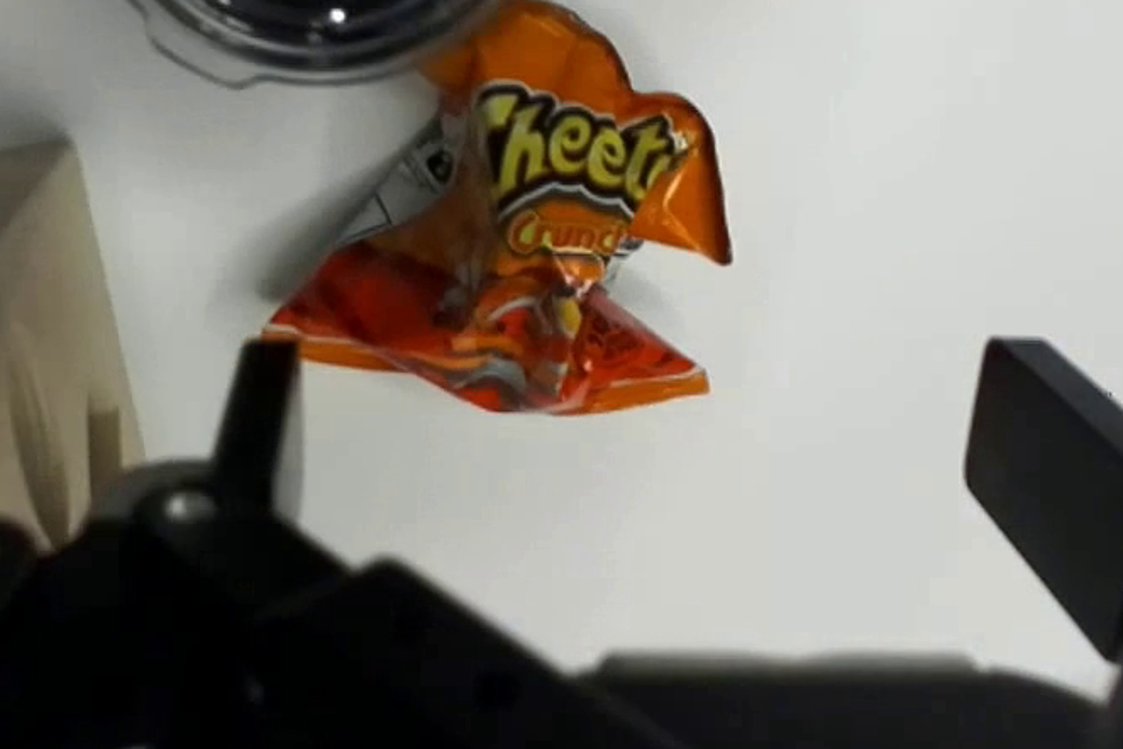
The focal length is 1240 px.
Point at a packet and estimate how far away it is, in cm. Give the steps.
Position in the image: (559, 173)
Edge pixels: (462, 397), (646, 94)
Size in the image = sqrt((646 - 462)^2 + (397 - 94)^2) = 354 px
Real size ≈ 8.6 cm
Distance = focal length * real size / size in the image = 1240 * 8.6 / 354 = 30.1 cm
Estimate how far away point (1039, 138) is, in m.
0.366
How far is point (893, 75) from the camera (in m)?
0.355
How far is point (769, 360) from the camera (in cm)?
37.6
